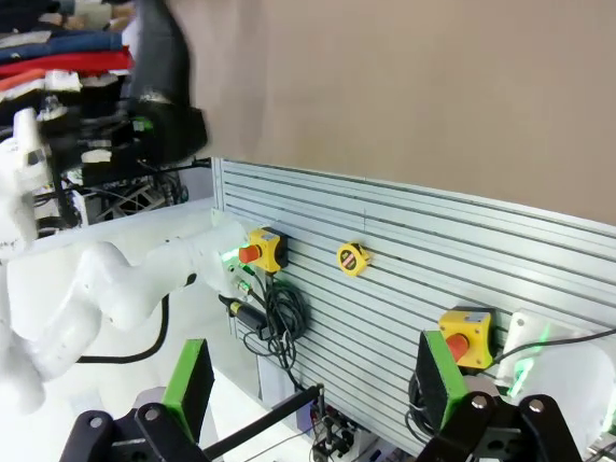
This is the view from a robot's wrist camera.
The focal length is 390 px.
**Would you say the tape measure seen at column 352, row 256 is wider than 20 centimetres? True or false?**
False.

